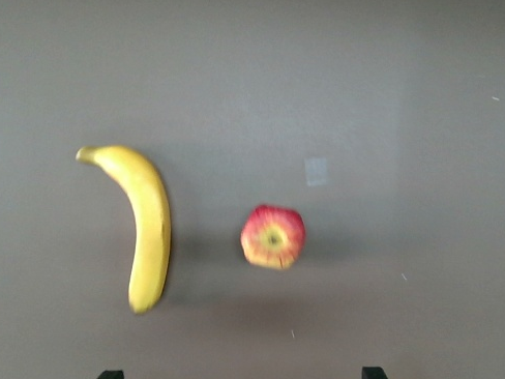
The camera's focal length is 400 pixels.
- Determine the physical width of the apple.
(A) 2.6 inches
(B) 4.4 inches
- A
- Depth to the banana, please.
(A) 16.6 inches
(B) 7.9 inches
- A
